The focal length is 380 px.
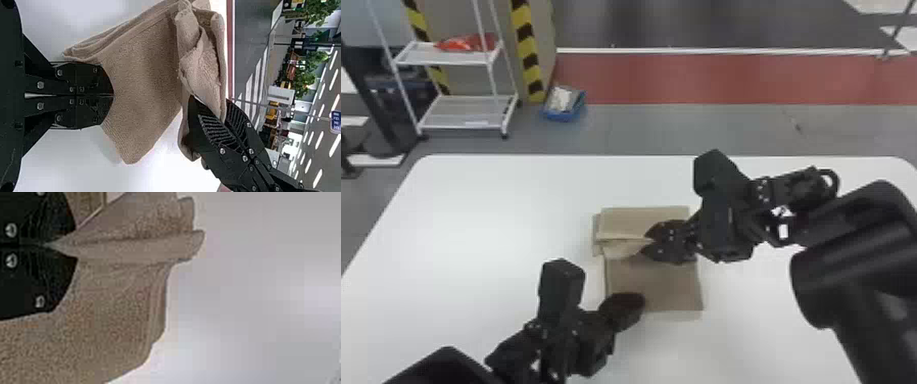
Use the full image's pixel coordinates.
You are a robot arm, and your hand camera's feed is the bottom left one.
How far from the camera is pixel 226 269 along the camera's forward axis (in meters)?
0.441

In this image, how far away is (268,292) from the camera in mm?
500

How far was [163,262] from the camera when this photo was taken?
35.6cm

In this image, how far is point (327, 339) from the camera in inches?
25.22

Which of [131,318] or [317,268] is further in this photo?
[317,268]

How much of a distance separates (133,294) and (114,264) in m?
0.053

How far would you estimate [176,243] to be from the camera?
0.344m

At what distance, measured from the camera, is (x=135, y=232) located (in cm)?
31.5

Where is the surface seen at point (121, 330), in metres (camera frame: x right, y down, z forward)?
(-0.046, 0.040, 0.374)

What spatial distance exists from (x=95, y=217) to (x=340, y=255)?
442 mm

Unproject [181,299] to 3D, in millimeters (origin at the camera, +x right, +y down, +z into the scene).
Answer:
(12, 11, 413)

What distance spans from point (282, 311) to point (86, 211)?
331 mm

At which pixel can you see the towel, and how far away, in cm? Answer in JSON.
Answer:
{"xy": [135, 231], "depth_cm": 31.5}

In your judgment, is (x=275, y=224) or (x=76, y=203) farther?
(x=275, y=224)

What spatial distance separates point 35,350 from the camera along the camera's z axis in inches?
12.89

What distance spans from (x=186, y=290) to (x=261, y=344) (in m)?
0.171

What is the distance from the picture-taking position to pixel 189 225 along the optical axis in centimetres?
36.4

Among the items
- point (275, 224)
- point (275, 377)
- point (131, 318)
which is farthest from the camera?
point (275, 377)
